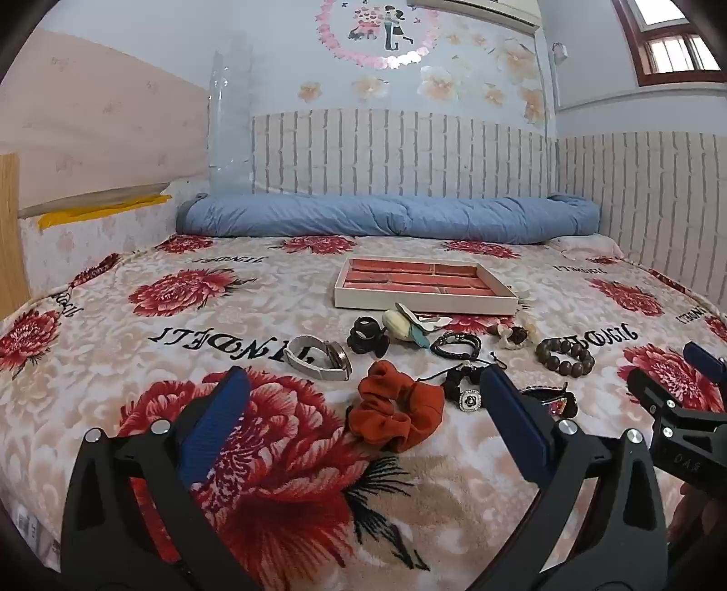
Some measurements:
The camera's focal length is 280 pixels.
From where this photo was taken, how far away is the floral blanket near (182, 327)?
0.380 m

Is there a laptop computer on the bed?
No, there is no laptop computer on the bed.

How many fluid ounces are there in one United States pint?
There are 16 fluid ounces in one United States pint.

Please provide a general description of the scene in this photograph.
The photograph shows a bed covered with a floral blanket, on which hair accessories, bracelets and other small items are spread around a shallow compartmented tray. A rolled blue quilt lies along the far side of the bed, against a striped wall covering. Dark gripper fingers are visible in the foreground.

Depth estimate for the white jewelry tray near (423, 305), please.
0.460 m

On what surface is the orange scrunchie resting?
The orange scrunchie is resting on the floral blanket.

